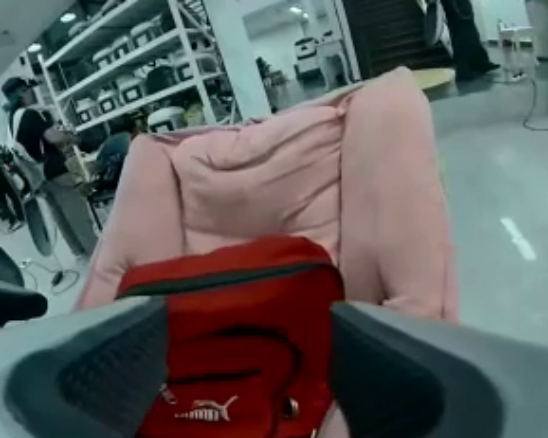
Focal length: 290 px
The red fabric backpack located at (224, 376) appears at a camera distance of 0.35 meters.
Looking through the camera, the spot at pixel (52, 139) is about 1.66 meters away.
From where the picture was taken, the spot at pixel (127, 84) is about 2.49 meters away.
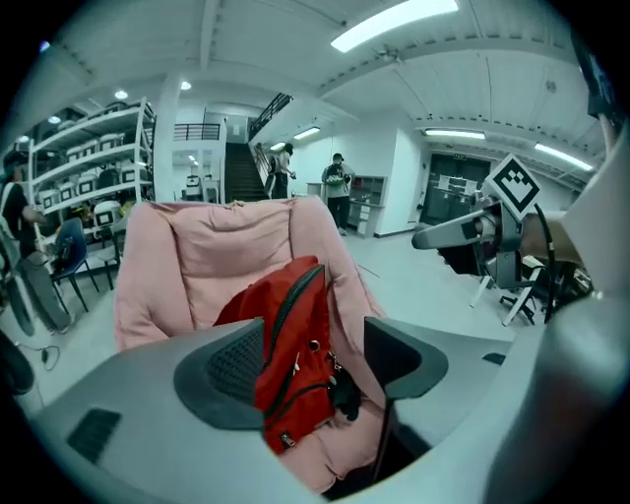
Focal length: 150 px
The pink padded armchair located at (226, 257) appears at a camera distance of 0.39 meters.
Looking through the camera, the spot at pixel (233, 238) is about 0.40 meters away.
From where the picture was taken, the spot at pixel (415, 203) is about 3.95 meters away.
